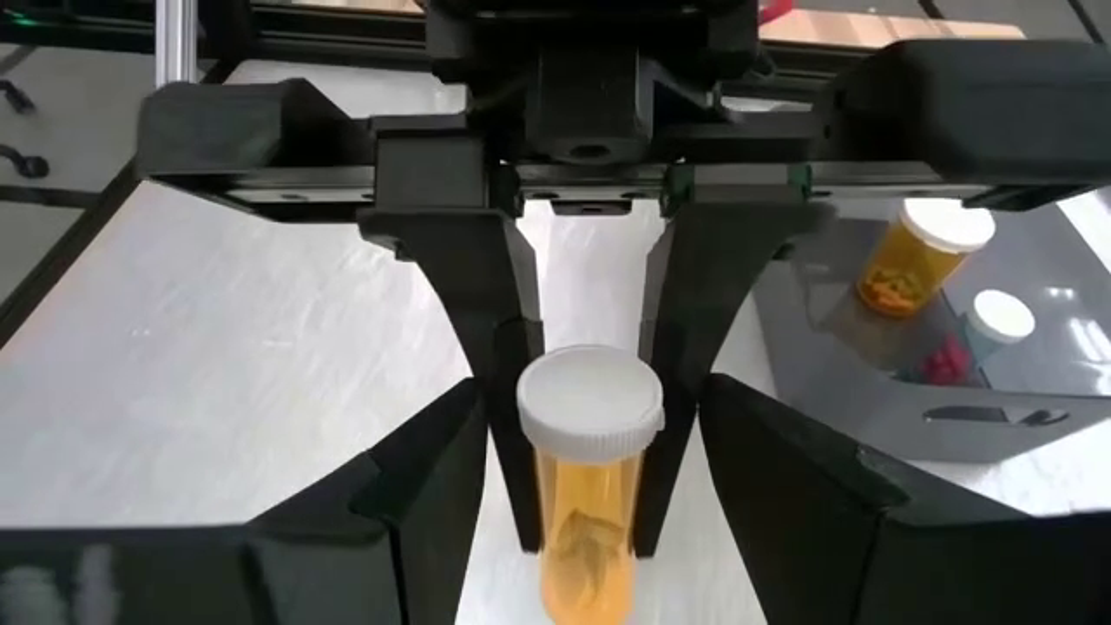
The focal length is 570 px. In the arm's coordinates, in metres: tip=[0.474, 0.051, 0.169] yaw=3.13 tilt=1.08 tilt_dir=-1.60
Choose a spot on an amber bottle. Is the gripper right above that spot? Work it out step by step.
Amber bottle: at (589, 478)
Spot straight below the gripper: (607, 406)
Gap right in the image ~ -0.004 m
Gap up in the image ~ -0.014 m
Image right, in the arm's axes = (cos(yaw), sin(yaw)) = (cos(3.13), sin(3.13)) = (-1.000, 0.012)
Image up, in the arm's axes = (-sin(yaw), cos(yaw)) = (-0.012, -1.000)
Move = gap right * image right + gap up * image up = -0.004 * (-1.000, 0.012) + (-0.014) * (-0.012, -1.000) = (0.004, 0.014) m
Target = tip + move = (0.474, 0.051) + (0.004, 0.014) = (0.478, 0.065) m
Length of the move = sqrt(0.004**2 + 0.014**2) = 0.015 m
Lined up (within 0.02 m)? 0.015 < 0.02, so yes
